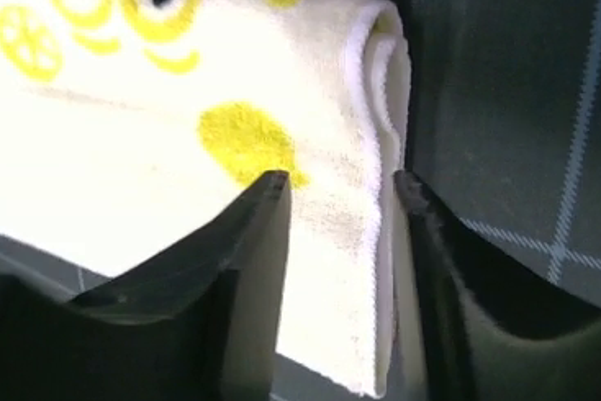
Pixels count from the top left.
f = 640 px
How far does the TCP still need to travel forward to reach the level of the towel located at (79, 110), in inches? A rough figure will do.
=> 3 inches forward.
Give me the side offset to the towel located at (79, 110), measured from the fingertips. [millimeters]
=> Approximately 96 millimeters to the left.
